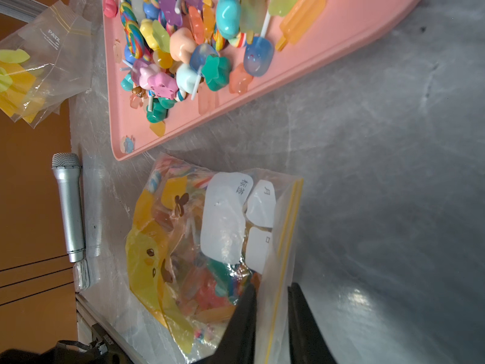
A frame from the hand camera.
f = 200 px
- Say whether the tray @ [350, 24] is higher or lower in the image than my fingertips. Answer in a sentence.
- In the image, the tray @ [350, 24] appears higher than the fingertips.
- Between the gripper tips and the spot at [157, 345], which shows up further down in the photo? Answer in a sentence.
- The spot at [157, 345] is further down in the photo.
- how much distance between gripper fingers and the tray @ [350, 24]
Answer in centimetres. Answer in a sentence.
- Measured at the fingertips, my distance to the tray @ [350, 24] is 12.9 cm.
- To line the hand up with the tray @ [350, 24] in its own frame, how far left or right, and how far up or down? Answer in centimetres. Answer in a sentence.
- The in-plane displacement from the gripper axis to the tray @ [350, 24] amounts to 3.9 cm to the right and 10.6 cm up.
